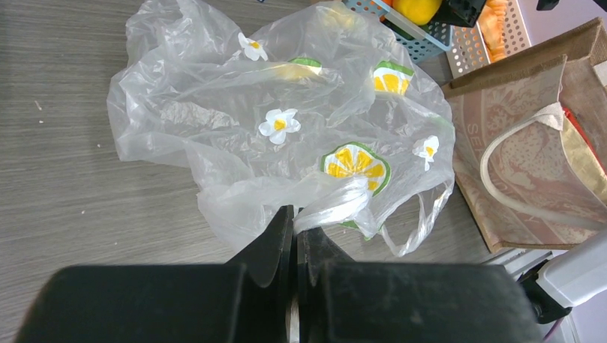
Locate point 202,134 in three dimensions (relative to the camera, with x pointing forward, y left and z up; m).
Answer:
(0.264, 0.082, 0.030)

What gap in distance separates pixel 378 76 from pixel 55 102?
341mm

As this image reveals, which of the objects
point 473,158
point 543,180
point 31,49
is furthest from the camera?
point 473,158

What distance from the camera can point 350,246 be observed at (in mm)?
483

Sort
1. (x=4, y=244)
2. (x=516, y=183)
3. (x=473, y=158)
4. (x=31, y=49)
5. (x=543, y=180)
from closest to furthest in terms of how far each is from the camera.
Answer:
(x=4, y=244) < (x=31, y=49) < (x=543, y=180) < (x=516, y=183) < (x=473, y=158)

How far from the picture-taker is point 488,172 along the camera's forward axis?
0.503m

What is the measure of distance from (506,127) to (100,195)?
0.528m

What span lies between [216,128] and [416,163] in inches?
7.12

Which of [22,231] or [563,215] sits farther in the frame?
[563,215]

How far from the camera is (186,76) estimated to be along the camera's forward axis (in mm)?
268

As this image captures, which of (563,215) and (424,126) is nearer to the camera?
(424,126)

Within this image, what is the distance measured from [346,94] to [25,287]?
353 millimetres

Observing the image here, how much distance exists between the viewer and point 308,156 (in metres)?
0.292

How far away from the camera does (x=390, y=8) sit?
51.0 cm

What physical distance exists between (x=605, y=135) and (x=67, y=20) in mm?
795

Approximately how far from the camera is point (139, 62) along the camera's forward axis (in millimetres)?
247

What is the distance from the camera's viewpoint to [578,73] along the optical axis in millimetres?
510

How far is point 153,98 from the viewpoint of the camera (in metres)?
0.254

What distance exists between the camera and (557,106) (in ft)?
1.277

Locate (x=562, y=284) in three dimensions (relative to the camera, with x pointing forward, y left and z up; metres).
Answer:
(0.449, -0.359, -0.158)

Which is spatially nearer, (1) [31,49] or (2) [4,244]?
(2) [4,244]

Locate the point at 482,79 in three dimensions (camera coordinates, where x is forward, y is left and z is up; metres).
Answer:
(0.594, -0.328, 0.168)

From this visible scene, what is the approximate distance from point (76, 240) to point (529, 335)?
1.267 ft
